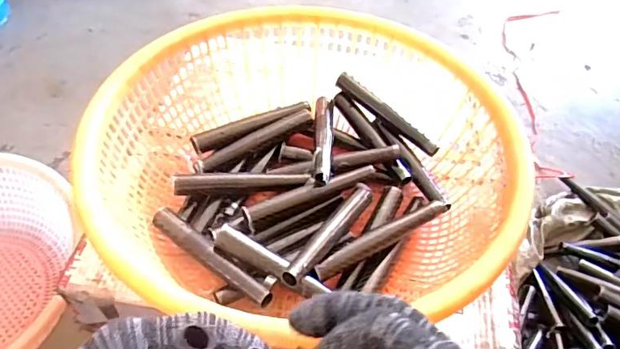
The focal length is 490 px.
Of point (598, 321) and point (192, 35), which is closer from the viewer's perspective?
point (192, 35)

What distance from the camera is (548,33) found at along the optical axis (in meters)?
1.29

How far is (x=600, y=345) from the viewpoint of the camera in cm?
67.9

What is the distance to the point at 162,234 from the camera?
494mm

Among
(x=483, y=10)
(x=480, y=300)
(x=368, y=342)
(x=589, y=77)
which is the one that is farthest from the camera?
(x=483, y=10)

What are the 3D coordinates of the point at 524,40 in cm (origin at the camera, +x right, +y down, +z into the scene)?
(55.3, -34.5, 127.8)

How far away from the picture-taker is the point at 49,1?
1.32 metres

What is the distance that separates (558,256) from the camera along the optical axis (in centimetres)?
86.0

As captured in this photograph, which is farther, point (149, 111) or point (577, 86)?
point (577, 86)

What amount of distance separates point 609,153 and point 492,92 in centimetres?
68.4

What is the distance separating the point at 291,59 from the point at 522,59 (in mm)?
847

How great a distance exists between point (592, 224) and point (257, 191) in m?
0.66

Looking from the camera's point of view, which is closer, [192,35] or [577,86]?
[192,35]

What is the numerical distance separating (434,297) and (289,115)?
292 millimetres

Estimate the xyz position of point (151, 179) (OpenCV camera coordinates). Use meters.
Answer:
(-0.170, 0.006, 0.525)

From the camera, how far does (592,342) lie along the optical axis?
2.255 feet

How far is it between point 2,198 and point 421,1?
1087mm

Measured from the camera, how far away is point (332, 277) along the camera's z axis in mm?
483

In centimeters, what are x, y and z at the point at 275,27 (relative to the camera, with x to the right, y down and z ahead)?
(-4.1, -17.4, 58.5)

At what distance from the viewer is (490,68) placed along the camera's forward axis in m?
1.20

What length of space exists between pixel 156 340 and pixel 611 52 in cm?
134.3

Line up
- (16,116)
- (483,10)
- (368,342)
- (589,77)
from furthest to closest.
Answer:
(483,10), (589,77), (16,116), (368,342)

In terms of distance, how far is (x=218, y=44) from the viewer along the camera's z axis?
22.71 inches
